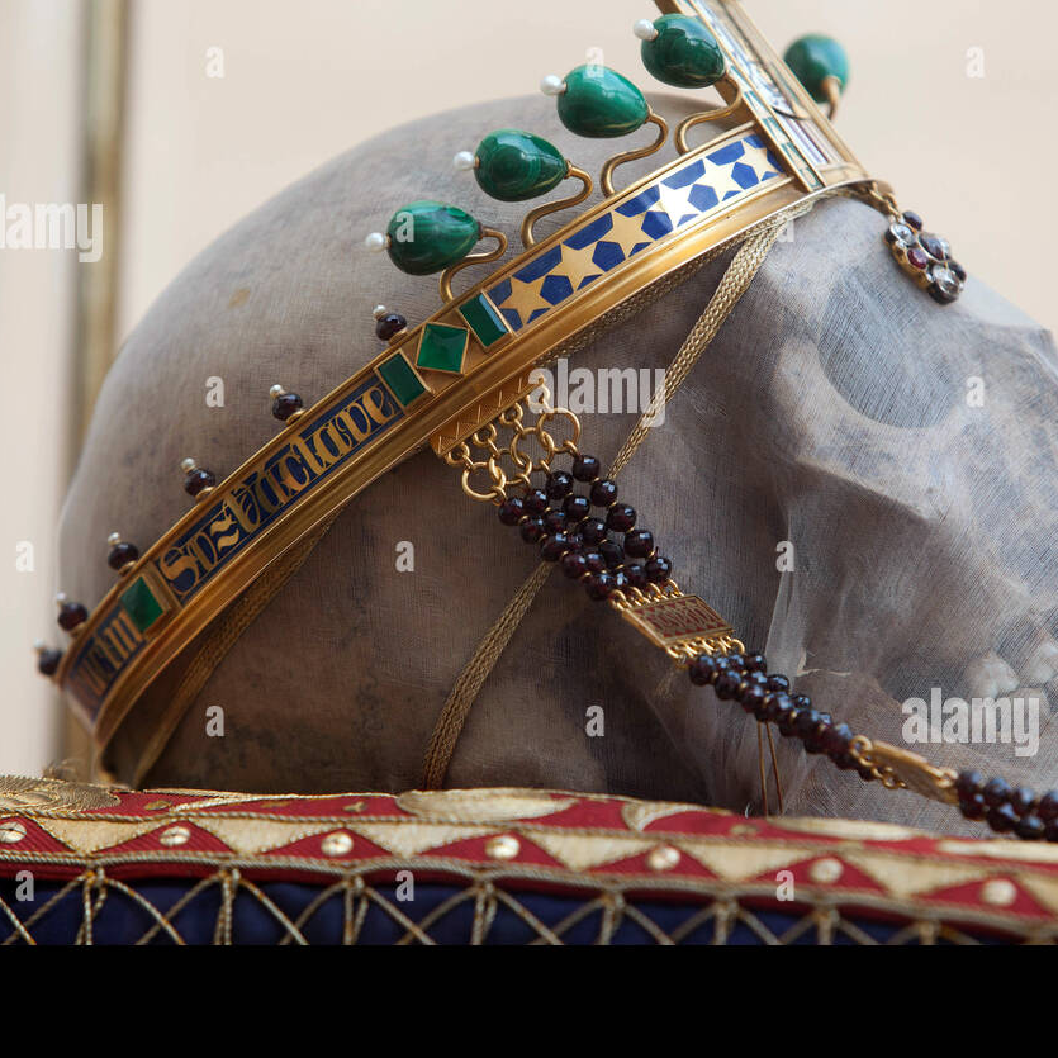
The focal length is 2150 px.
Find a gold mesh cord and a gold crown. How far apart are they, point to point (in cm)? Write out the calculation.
Gold mesh cord: at (631, 444), depth ~ 37.8 cm
Gold crown: at (507, 303), depth ~ 37.2 cm
Offset across the image ~ 3.3 cm
Depth offset = 37.8 - 37.2 = 0.6 cm
Distance = sqrt(offset across the image**2 + depth offset**2) = sqrt(3.3**2 + 0.6**2) = 3.4 cm
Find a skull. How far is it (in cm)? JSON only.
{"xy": [754, 503], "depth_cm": 38.5}
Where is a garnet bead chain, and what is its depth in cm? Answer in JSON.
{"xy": [746, 670], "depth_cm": 36.6}
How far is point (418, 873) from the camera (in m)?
0.323
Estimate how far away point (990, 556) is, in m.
0.371
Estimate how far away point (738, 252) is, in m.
0.379
